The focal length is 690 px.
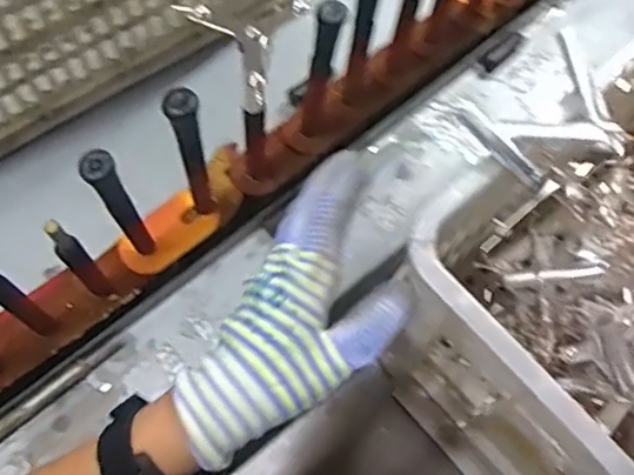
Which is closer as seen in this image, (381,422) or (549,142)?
(549,142)

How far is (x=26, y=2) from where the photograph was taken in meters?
0.497

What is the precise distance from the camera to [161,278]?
550mm

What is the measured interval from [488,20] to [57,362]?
481 mm

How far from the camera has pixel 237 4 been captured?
0.657 meters

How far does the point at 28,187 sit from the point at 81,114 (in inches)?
3.36

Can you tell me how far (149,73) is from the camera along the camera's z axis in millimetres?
638

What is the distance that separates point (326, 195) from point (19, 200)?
1.145 feet

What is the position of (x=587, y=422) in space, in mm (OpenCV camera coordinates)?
(156, 108, 416)

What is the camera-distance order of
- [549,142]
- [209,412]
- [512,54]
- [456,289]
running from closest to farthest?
[209,412] → [456,289] → [549,142] → [512,54]

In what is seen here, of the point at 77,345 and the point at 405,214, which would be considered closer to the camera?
the point at 77,345

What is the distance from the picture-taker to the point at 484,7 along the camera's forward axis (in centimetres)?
64.1

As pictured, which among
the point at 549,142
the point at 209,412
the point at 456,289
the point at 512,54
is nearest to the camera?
the point at 209,412

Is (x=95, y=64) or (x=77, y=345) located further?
(x=95, y=64)

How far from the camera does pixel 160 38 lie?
63.5 cm

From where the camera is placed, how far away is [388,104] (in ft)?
2.056

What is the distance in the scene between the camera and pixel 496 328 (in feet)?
1.435

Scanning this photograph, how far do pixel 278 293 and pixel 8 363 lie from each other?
27.5 cm

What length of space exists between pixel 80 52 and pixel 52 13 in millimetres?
63

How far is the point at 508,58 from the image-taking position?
0.658 m

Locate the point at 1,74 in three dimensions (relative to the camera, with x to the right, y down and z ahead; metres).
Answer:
(-0.269, -0.139, 0.564)

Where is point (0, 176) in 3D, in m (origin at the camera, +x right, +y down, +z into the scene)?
(-0.288, -0.055, 0.598)

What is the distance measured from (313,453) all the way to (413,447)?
98 mm
